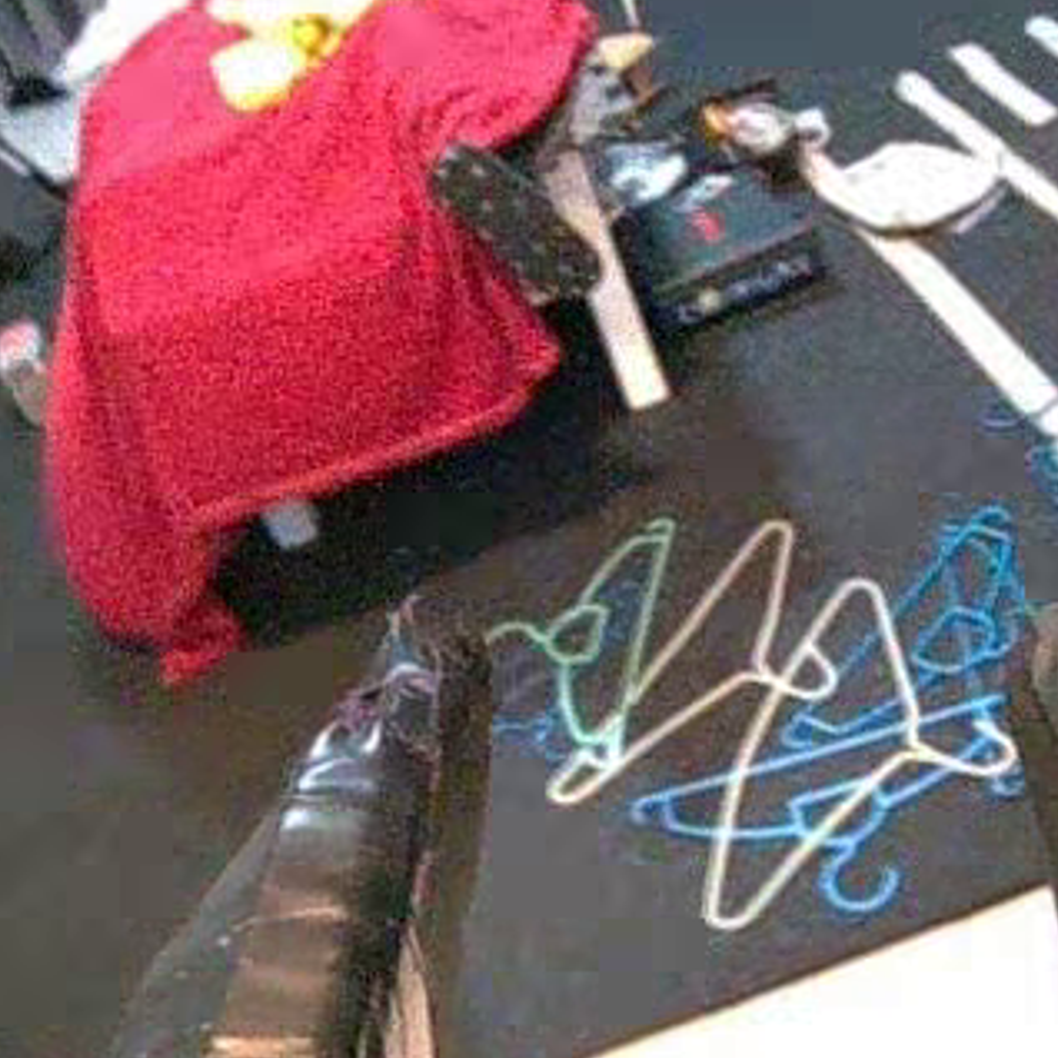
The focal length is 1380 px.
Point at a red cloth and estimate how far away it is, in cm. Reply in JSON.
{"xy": [281, 251], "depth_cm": 119.8}
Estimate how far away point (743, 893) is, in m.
1.013
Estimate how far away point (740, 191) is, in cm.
167.7
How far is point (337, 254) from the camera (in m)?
1.193
